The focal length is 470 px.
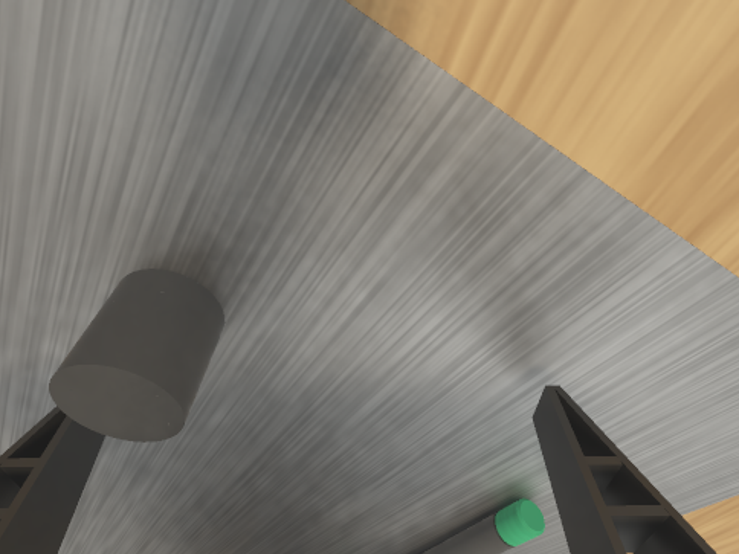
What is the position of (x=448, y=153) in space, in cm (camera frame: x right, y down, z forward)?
(1.4, -2.2, 8.3)

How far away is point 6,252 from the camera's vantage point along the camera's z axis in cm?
10.4

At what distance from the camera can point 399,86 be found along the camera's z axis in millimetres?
76

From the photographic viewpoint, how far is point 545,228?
92mm

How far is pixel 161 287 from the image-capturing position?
10.0 centimetres

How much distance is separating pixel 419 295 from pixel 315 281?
0.024 m

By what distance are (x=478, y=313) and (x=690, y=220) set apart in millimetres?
45

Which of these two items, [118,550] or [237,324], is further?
[118,550]

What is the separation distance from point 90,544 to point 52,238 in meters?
0.193

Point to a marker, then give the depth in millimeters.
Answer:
[478, 542], 169 millimeters

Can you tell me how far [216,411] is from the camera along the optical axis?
14.1cm

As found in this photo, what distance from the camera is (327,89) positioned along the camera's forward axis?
0.077 metres

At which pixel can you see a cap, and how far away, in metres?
(141, 357), 0.087 metres

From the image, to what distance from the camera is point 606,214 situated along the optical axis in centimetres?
8.9

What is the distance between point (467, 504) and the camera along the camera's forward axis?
170 millimetres

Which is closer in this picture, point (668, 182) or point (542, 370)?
point (668, 182)

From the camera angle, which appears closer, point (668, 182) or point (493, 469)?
point (668, 182)

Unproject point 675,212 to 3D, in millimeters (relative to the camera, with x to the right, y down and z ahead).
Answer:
(57, -12, 88)

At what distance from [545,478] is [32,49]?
172 millimetres
